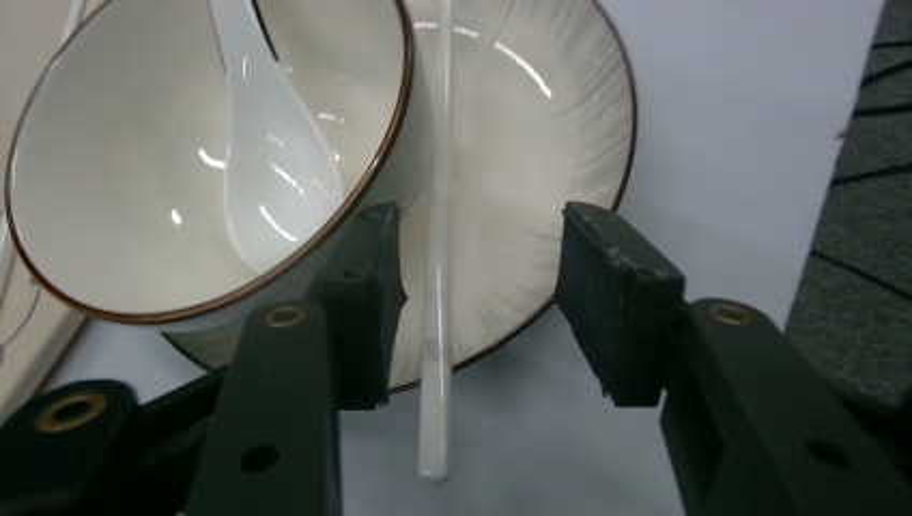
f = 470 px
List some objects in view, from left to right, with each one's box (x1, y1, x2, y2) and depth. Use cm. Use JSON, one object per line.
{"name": "white bowl", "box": [6, 0, 413, 329], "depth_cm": 14.1}
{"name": "white bowl", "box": [176, 0, 635, 387], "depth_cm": 16.8}
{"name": "white spoon", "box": [209, 0, 344, 273], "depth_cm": 15.0}

